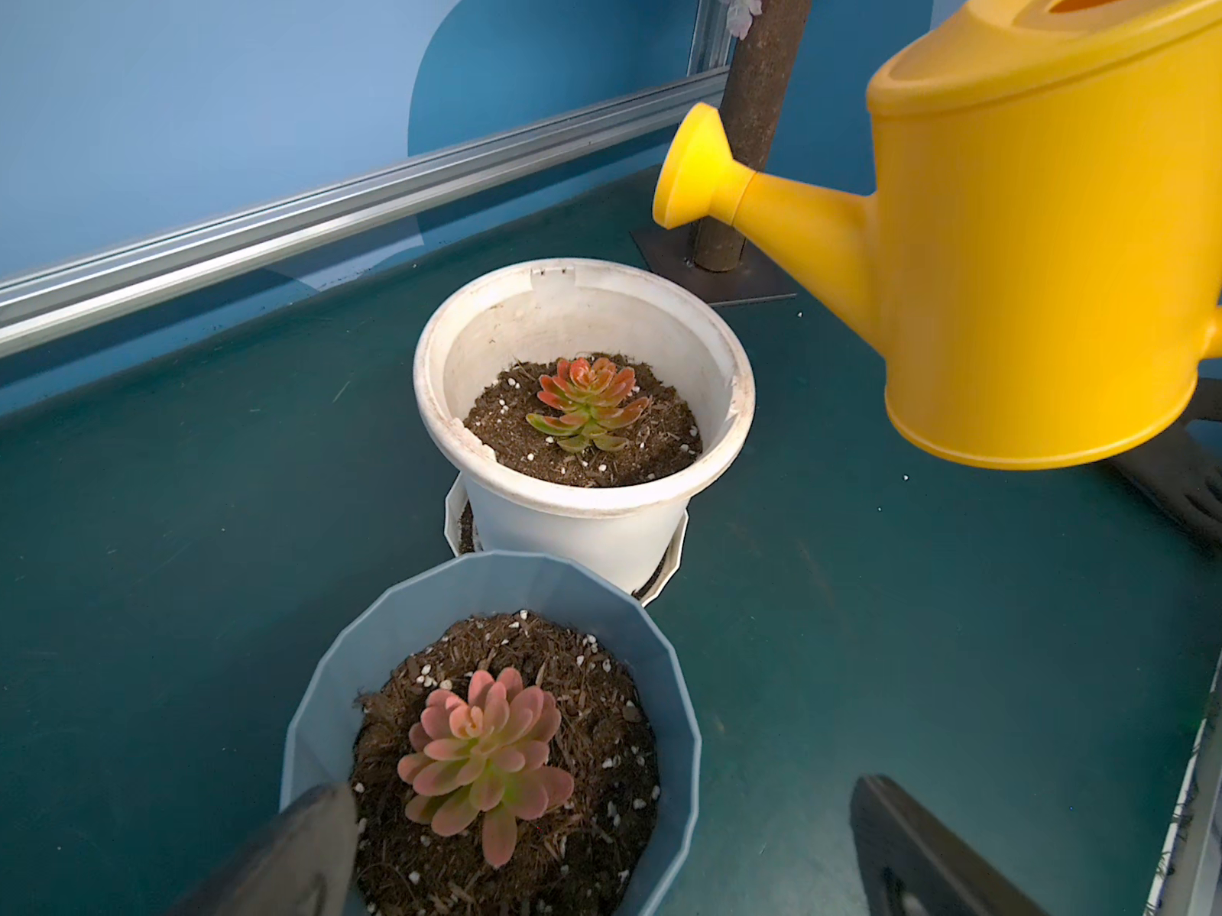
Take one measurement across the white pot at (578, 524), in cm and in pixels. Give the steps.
True size: about 14.9 cm
Opposite edges: (413, 375), (736, 457)
Apparent size = sqrt((736 - 413)^2 + (457 - 375)^2) = 333 px
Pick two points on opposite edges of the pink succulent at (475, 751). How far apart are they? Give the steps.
True size: about 6.2 cm
Opposite edges: (419, 720), (565, 802)
Apparent size = sqrt((565 - 419)^2 + (802 - 720)^2) = 167 px
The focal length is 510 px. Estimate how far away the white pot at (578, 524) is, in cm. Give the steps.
Depth = focal length * true size / apparent size = 510 * 14.9 / 333 = 22.8 cm
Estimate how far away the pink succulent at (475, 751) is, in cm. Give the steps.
Depth = focal length * true size / apparent size = 510 * 6.2 / 167 = 18.9 cm
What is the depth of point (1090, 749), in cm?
31.7
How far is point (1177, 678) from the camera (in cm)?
35.0
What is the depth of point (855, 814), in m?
0.09
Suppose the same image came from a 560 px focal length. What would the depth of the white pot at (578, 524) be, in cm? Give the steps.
Depth = focal length * true size / apparent size = 560 * 14.9 / 333 = 25.1 cm
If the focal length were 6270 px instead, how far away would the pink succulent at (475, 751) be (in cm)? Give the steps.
Depth = focal length * true size / apparent size = 6270 * 6.2 / 167 = 232.8 cm
